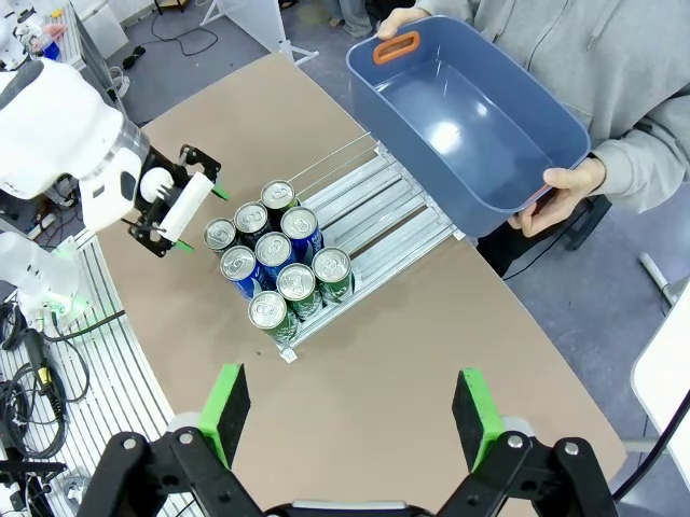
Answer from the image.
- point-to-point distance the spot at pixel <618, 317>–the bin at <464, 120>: 1527 mm
